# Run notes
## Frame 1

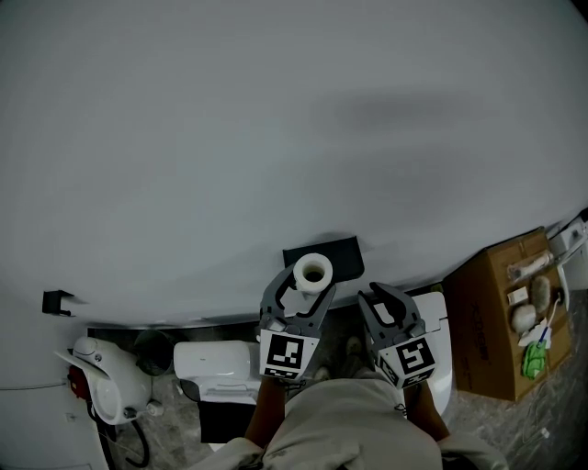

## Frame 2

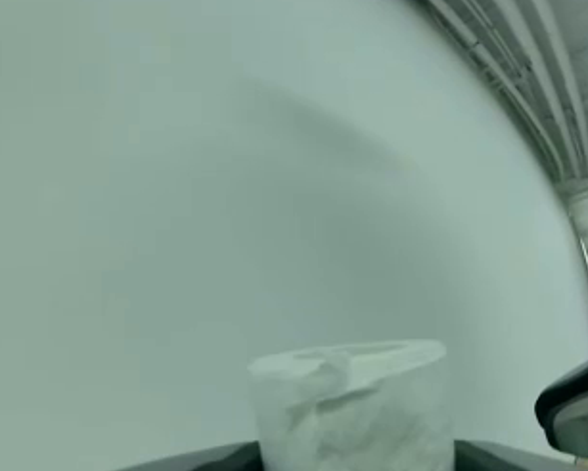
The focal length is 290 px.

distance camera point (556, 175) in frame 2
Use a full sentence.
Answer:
The distance from the camera to point (556, 175) in frame 2 is 246.7 cm.
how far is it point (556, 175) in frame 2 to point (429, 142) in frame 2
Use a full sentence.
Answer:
A string stretched from point (556, 175) in frame 2 to point (429, 142) in frame 2 would measure 331.7 cm.
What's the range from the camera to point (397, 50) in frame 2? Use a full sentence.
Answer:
In camera coordinates, point (397, 50) in frame 2 has a depth of 62.6 cm.
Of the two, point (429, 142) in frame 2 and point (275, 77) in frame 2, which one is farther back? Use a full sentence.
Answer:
Ranking point (429, 142) in frame 2 and point (275, 77) in frame 2 by depth, the farther comes out as point (429, 142) in frame 2.
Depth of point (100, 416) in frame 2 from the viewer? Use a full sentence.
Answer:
From where the picture was taken, point (100, 416) in frame 2 is about 11.7 cm away.
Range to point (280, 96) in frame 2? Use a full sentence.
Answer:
Point (280, 96) in frame 2 lies at roughly 30.1 cm from the camera.
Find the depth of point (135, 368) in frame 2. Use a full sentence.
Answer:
The depth at point (135, 368) in frame 2 is 13.7 cm.
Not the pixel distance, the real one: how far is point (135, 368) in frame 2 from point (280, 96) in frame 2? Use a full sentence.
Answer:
From point (135, 368) in frame 2 to point (280, 96) in frame 2 it is 27.4 cm.
